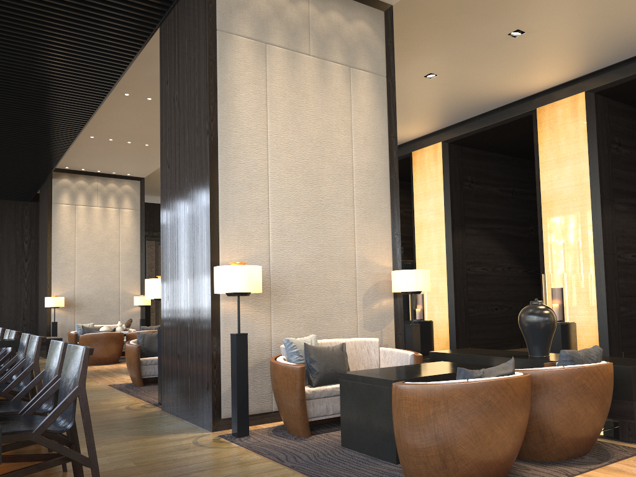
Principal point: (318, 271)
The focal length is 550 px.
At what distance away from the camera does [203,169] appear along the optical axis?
15.3 ft

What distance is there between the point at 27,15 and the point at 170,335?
3.48 m

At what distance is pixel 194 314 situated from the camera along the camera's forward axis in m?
4.78

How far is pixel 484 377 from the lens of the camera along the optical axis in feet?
9.51

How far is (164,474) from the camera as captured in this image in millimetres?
3331

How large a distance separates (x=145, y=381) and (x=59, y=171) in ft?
22.6

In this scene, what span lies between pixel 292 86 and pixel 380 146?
3.72 ft

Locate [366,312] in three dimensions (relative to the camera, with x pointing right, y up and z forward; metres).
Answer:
(0.47, -0.41, 5.42)

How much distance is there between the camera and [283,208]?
16.3 ft

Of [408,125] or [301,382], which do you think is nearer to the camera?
[301,382]

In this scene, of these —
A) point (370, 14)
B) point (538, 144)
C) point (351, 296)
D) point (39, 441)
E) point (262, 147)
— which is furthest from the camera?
point (538, 144)

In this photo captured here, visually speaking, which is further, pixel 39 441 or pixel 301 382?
pixel 301 382

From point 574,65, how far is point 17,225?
13332 millimetres

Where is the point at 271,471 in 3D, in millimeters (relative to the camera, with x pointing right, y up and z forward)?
(-284, -1215, 3331)

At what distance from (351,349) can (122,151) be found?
7981 millimetres

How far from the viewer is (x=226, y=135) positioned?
4.70 m

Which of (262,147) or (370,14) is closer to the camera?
(262,147)

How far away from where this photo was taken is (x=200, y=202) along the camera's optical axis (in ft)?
15.4

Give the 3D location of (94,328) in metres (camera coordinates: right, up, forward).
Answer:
(-4.83, -1.25, 11.86)

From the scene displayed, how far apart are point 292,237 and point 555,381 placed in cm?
258

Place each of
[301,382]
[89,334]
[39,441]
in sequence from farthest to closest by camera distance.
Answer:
[89,334] → [301,382] → [39,441]

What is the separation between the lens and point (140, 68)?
23.8ft

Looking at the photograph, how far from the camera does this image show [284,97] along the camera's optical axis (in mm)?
5055
